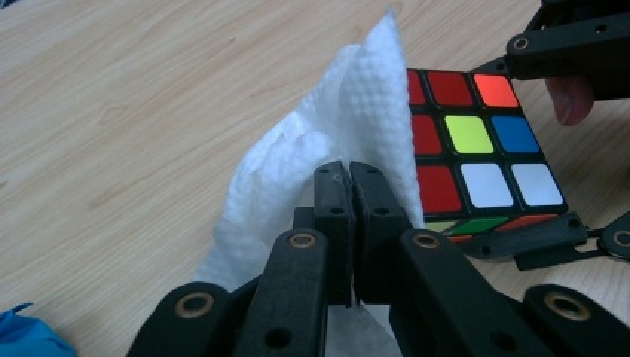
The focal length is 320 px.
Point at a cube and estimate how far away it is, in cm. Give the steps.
Location: (474, 149)
Edge pixels: (464, 73), (500, 229)
Span in pixels = √((500 − 464)² + (229 − 73)²) = 160 px
Physical span ≈ 5.6 cm
Depth = focal length × physical span ÷ span in pixels = 320 × 5.6 ÷ 160 = 11.2 cm
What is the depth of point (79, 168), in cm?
19.9
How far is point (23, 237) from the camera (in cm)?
18.0
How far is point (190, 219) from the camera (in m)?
0.177
